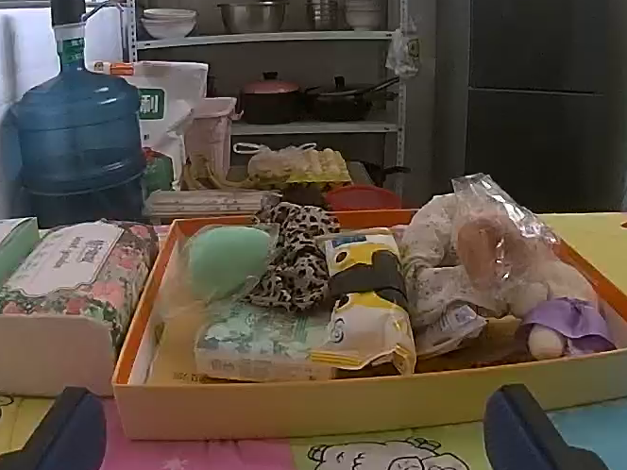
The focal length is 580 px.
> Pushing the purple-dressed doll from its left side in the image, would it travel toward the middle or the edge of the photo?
The edge
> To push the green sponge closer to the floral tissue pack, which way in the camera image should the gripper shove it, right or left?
Left
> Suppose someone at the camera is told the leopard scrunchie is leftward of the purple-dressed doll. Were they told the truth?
Yes
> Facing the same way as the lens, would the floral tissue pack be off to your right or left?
Left
